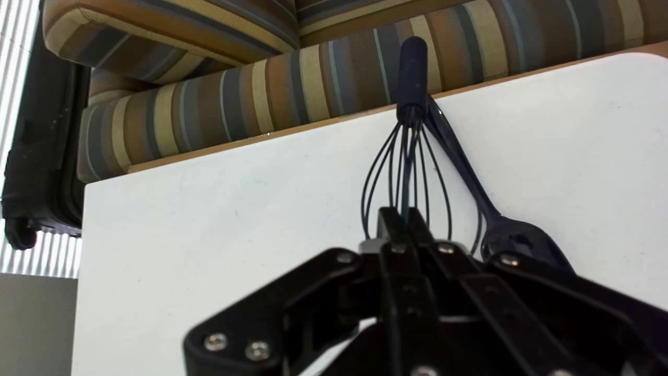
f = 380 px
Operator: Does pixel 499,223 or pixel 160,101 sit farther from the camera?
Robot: Between pixel 499,223 and pixel 160,101, the one lying at greater depth is pixel 160,101.
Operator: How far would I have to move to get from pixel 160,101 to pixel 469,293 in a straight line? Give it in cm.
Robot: The direct distance between pixel 160,101 and pixel 469,293 works out to 51.8 centimetres.
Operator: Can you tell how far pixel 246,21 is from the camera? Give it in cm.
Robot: The camera sees pixel 246,21 at a depth of 58.2 centimetres.
